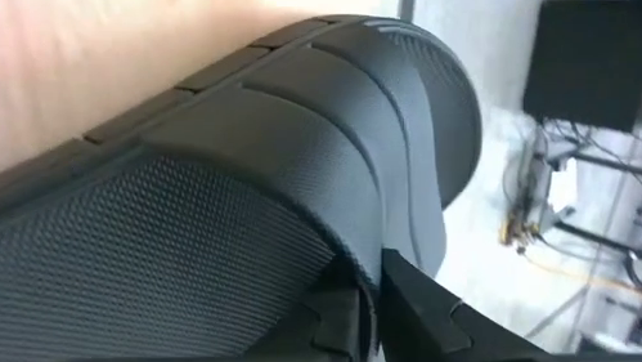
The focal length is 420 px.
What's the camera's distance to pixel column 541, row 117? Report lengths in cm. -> 224.1
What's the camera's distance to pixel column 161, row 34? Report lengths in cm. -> 11.9
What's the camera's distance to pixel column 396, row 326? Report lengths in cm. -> 8.4
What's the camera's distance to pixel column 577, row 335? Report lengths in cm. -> 454.7
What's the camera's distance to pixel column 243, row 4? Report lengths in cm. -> 13.1
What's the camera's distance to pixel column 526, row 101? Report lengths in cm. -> 227.6
